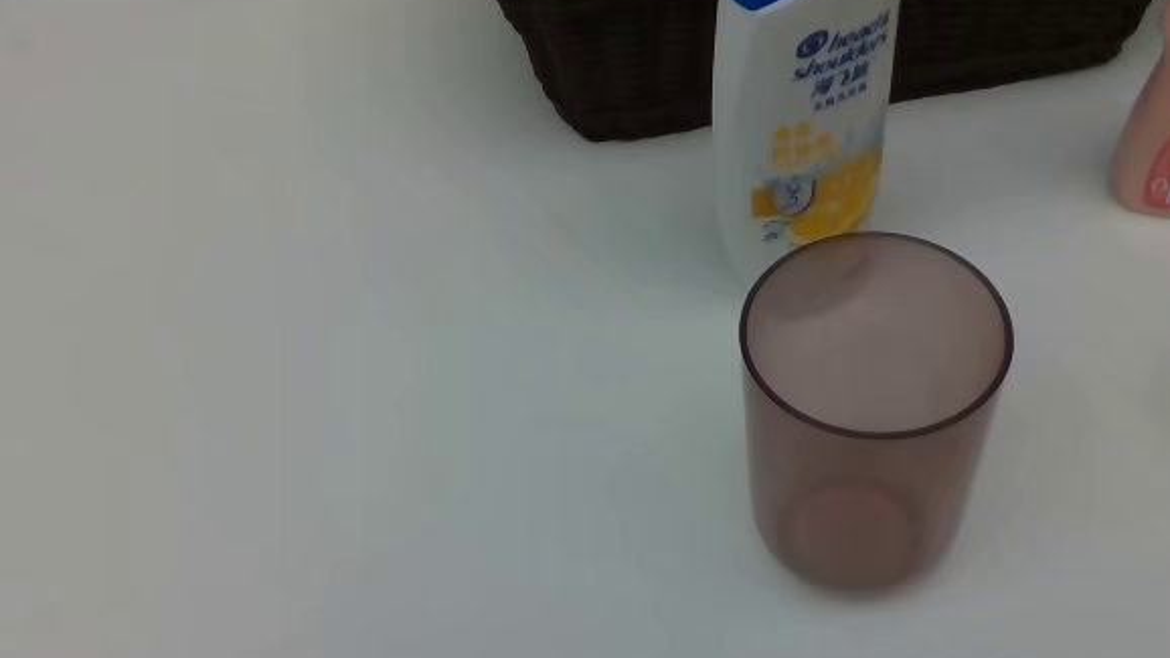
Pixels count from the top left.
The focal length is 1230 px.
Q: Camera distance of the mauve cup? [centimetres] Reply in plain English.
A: Roughly 36.1 centimeters.
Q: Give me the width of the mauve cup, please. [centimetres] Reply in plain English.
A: roughly 6.6 centimeters
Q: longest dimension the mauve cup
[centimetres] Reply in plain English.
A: That's around 10.8 centimeters.
